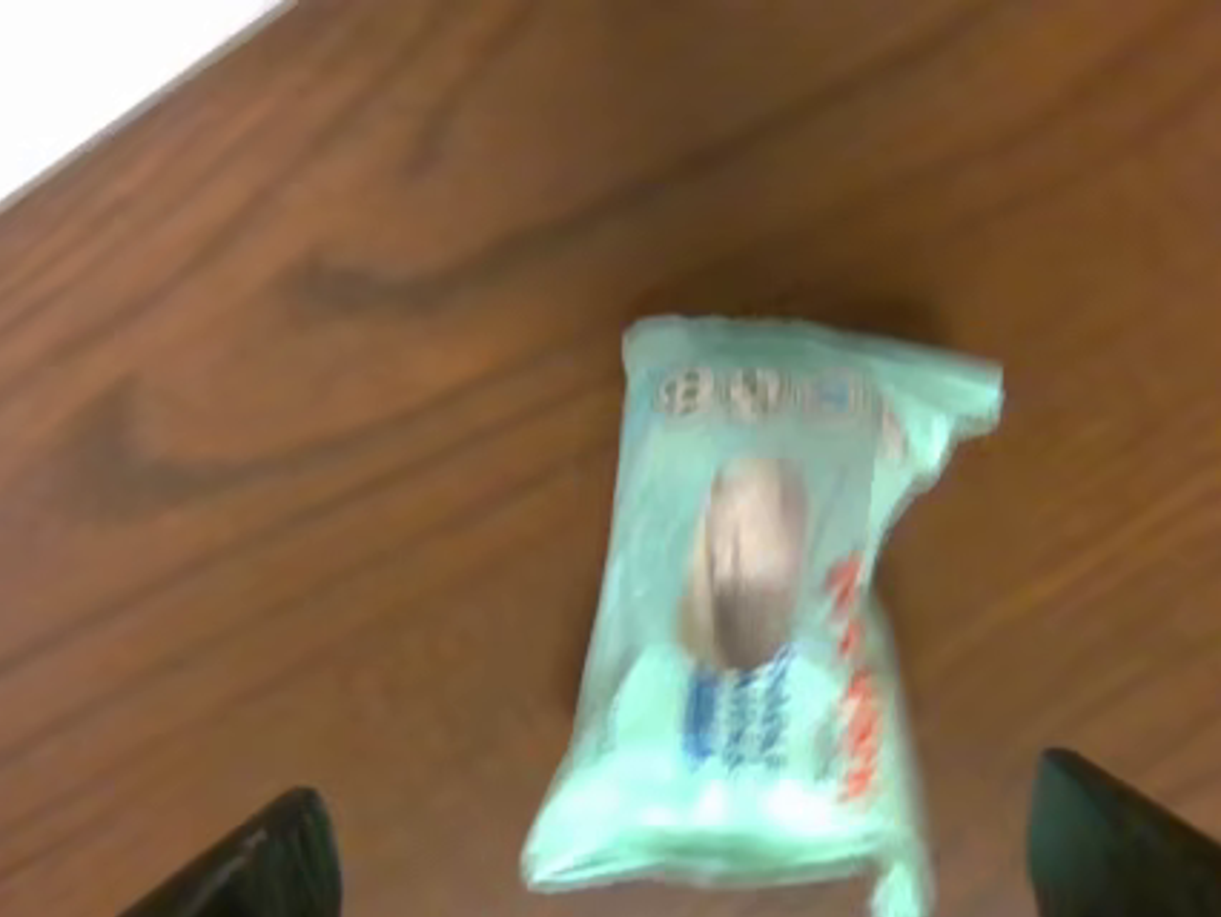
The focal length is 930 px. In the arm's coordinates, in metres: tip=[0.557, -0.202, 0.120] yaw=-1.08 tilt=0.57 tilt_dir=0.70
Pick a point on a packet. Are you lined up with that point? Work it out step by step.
Packet: pixel (732, 783)
Where the gripper would land: (714, 755)
Offset right in the image ≈ 0.004 m
Offset up in the image ≈ -0.005 m
Image right, in the arm's axes = (cos(yaw), sin(yaw)) = (cos(-1.08), sin(-1.08)) = (0.471, -0.882)
Image up, in the arm's axes = (-sin(yaw), cos(yaw)) = (0.882, 0.471)
Move = offset right × image right + offset up × image up = 0.004 × (0.471, -0.882) + (-0.005) × (0.882, 0.471) = (-0.003, -0.006) m
New position = tip + move = (0.557, -0.202) + (-0.003, -0.006) = (0.554, -0.208) m
Distance to move = √((-0.003)² + (-0.006)²) = 0.007 m
Lined up (within 0.02 m)? 0.007 < 0.02, so yes
